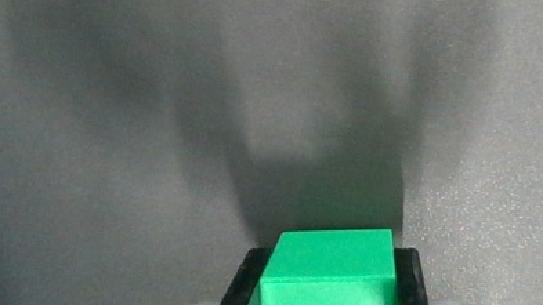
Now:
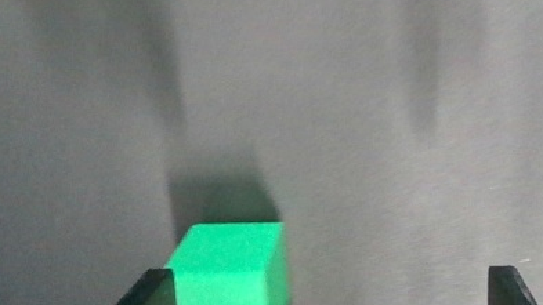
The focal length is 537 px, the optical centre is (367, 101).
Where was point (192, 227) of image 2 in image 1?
moved
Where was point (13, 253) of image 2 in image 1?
[22, 228]
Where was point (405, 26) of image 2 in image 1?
out of view
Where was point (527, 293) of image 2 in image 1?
on the gripper
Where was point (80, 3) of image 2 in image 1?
out of view
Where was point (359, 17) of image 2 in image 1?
out of view
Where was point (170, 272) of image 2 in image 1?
on the gripper
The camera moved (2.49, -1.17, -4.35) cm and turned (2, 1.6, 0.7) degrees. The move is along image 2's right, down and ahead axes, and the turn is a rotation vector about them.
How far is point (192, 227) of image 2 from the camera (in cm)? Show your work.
Match in image 1: it moved, so can't triangulate
Estimated depth: about 20.5 cm
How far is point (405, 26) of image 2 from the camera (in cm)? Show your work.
Match in image 1: out of view, so can't triangulate
Estimated depth: about 19.2 cm
